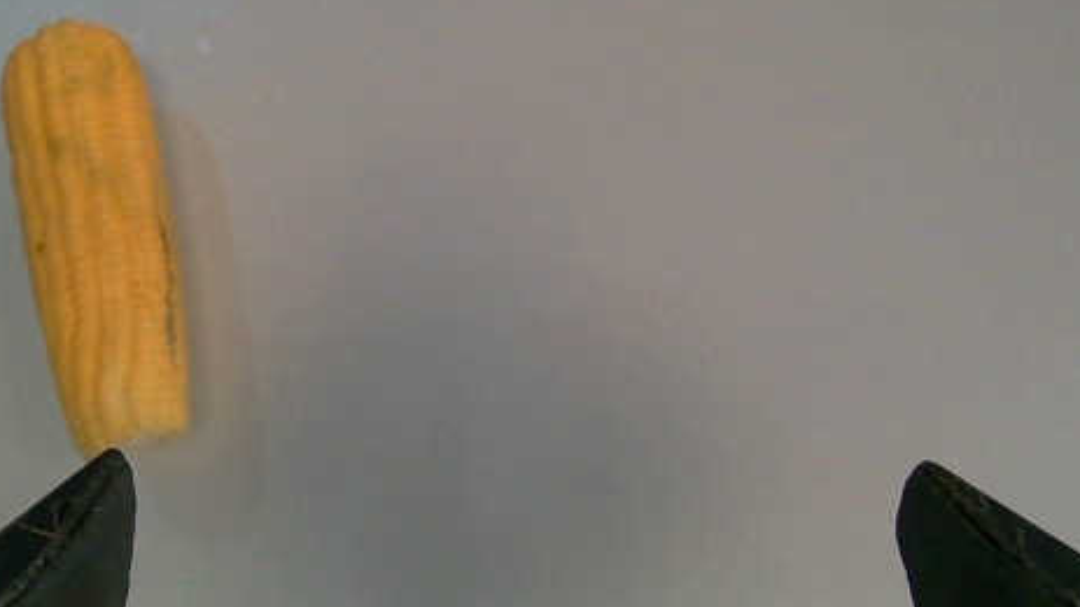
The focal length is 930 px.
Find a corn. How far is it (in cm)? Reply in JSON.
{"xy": [78, 113], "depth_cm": 28.8}
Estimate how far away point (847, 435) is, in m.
0.334
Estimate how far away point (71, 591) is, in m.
0.083
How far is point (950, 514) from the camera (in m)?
0.090
